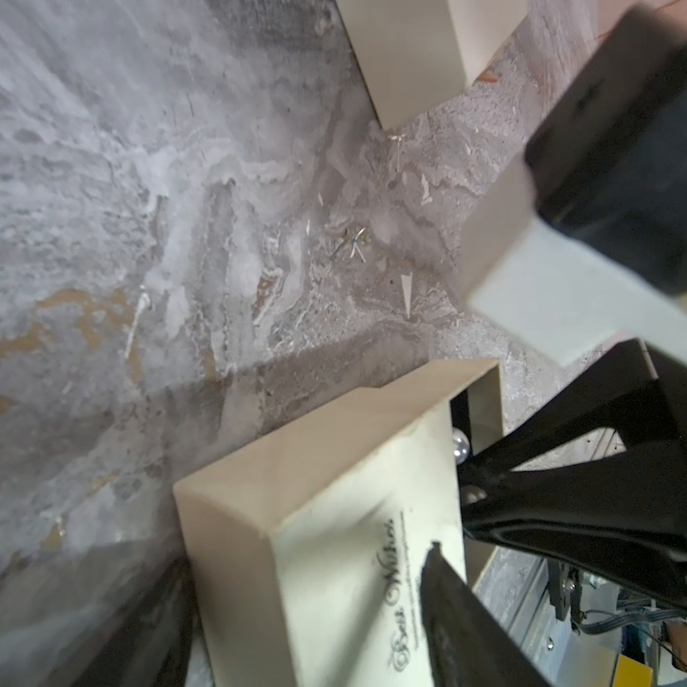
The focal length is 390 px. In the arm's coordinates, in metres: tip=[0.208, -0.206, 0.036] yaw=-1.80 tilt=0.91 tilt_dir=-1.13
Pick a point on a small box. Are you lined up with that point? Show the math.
Small box: pixel (314, 516)
Going straight down, the gripper lands at: (306, 569)
Error right in the picture ≈ -0.014 m (measured parallel to the ground, though from here the point appears right of the landing spot)
Error up in the picture ≈ 0.018 m
Picture right, in the arm's axes = (cos(yaw), sin(yaw)) = (cos(-1.80), sin(-1.80)) = (-0.227, -0.974)
Picture up, in the arm's axes = (-sin(yaw), cos(yaw)) = (0.974, -0.227)
Move = error right * picture right + error up * picture up = -0.014 * (-0.227, -0.974) + 0.018 * (0.974, -0.227) = (0.021, 0.010) m
Goal = tip + move = (0.208, -0.206) + (0.021, 0.010) = (0.229, -0.196) m
Length of the move = sqrt(0.021^2 + 0.010^2) = 0.023 m
Lined up (within 0.02 m)? 0.023 >= 0.02, so no
